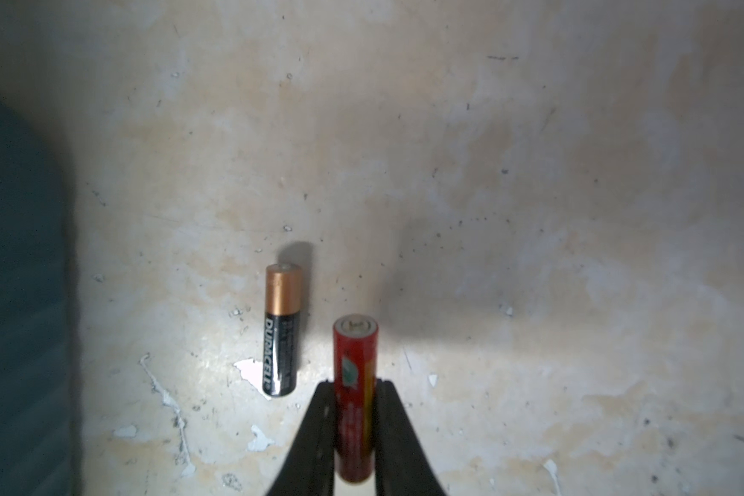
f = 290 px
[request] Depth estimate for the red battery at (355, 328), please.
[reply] 0.080 m.
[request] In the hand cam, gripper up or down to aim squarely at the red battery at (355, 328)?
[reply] Up.
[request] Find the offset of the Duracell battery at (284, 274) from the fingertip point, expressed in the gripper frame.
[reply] Left 0.026 m; up 0.028 m; forward 0.028 m.
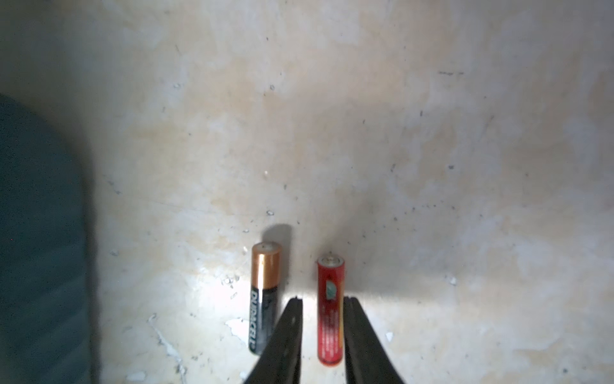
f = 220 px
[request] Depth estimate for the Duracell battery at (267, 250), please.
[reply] 0.098 m.
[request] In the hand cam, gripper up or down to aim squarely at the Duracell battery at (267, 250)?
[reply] Up.
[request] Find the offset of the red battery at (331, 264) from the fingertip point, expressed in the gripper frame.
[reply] Right 0.004 m; up 0.015 m; forward 0.012 m.
